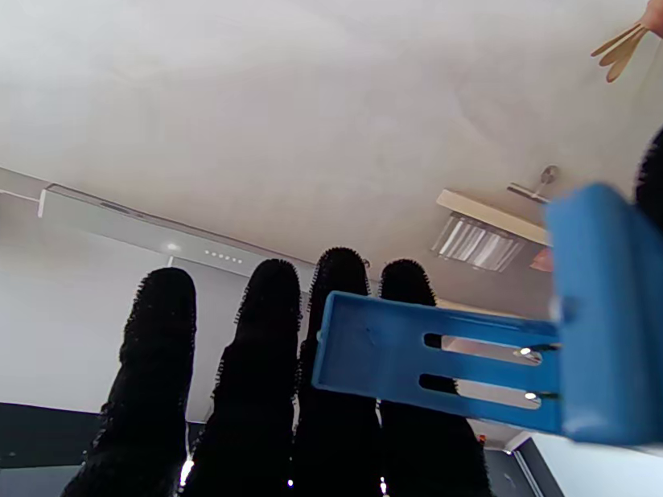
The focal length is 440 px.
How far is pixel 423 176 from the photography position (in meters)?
0.699

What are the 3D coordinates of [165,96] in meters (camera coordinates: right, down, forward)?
(-0.219, -0.200, 0.580)

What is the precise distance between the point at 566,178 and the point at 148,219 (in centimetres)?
68.5

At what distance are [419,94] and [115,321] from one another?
0.639m

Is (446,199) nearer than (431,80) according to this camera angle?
No

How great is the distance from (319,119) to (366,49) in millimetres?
111

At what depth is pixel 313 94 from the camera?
60.3 centimetres

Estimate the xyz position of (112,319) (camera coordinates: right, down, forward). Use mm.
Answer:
(-390, 127, 780)

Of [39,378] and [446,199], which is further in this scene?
[39,378]

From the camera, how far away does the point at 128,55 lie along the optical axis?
0.545 m

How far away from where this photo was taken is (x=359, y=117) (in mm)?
630

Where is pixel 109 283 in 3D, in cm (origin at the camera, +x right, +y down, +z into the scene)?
(-37.3, 5.9, 73.5)

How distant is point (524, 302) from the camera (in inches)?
35.74

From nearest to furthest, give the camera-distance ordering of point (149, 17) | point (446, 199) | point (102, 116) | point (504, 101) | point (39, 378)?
point (149, 17)
point (102, 116)
point (504, 101)
point (446, 199)
point (39, 378)

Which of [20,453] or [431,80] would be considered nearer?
[431,80]

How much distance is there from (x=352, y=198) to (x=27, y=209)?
48.2 cm

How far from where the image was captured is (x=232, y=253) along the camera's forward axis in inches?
28.17

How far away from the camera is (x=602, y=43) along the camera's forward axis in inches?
24.33

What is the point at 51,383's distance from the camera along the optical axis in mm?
854

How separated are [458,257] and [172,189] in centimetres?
50.5

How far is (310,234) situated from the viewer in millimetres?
732

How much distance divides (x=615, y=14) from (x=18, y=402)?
123.0cm

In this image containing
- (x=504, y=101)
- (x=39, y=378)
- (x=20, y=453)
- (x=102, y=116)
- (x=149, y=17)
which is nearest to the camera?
(x=149, y=17)
